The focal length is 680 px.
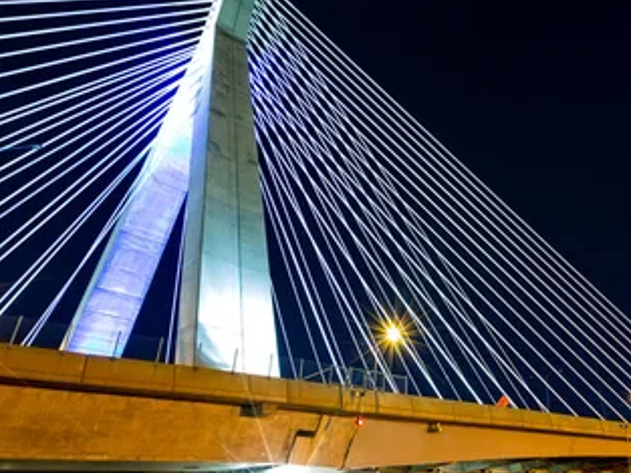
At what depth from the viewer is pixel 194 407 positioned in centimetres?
1571

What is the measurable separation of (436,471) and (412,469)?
342cm

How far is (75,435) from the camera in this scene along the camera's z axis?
1433 cm

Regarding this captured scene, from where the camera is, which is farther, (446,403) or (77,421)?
(446,403)

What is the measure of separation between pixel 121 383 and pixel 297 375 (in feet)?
16.4

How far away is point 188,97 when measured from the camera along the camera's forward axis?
79.4ft

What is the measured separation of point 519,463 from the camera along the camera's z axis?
2588cm

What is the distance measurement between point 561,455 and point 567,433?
806 millimetres

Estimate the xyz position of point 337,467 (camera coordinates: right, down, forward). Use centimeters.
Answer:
(64, 598, 1805)

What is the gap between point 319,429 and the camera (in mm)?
17469

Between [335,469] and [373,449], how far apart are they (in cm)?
116

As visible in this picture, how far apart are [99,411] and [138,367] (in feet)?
3.48

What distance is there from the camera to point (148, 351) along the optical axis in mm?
16794

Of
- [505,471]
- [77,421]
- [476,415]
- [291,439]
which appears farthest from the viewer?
[505,471]

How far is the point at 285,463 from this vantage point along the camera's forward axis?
16.9 meters

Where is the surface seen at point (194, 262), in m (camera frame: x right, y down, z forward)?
(-2.95, 0.63, 17.86)

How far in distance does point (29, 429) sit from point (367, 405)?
7820mm

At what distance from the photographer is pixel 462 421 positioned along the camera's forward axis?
65.3 feet

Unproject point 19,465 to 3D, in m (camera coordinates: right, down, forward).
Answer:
(-6.02, 4.73, 15.56)

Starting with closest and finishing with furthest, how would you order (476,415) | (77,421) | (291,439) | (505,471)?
(77,421) < (291,439) < (476,415) < (505,471)

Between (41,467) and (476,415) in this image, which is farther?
(476,415)

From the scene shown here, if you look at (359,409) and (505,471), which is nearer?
(359,409)

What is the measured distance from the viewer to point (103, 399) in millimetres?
14629
